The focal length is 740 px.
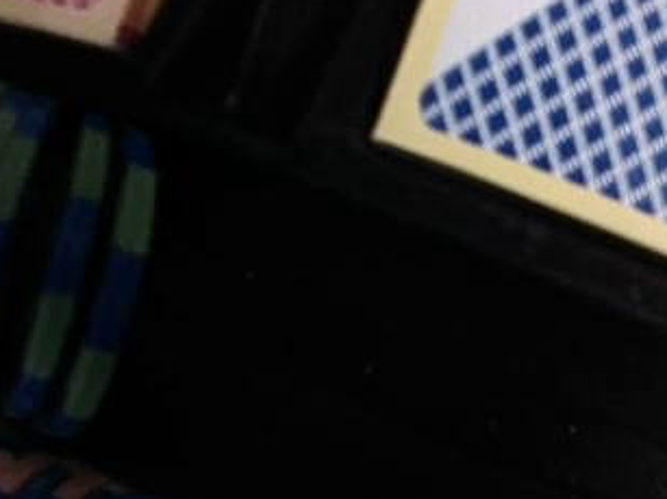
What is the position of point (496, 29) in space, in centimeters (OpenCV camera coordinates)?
(1.6, -2.3, 7.2)

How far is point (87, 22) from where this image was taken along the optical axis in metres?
0.085

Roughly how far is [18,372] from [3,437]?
0.021 meters

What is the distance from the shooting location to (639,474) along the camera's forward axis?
83 mm

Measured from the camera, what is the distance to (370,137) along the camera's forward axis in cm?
7.9

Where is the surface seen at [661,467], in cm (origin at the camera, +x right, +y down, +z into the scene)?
(4.1, 2.6, 8.2)

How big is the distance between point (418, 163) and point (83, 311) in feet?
0.123

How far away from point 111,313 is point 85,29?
0.036 m

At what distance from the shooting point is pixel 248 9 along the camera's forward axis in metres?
0.087

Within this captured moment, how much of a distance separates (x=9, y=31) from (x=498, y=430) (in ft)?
0.264

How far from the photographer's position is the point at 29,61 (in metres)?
0.088

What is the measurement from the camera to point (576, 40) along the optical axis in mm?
70

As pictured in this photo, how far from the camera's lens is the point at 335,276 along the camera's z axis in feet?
0.281

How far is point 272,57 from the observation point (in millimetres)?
86

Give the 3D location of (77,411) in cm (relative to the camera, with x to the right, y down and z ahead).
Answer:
(-2.8, 1.7, 7.5)

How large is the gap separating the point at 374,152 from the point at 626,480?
5.0 centimetres

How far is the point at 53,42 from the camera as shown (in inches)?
3.41
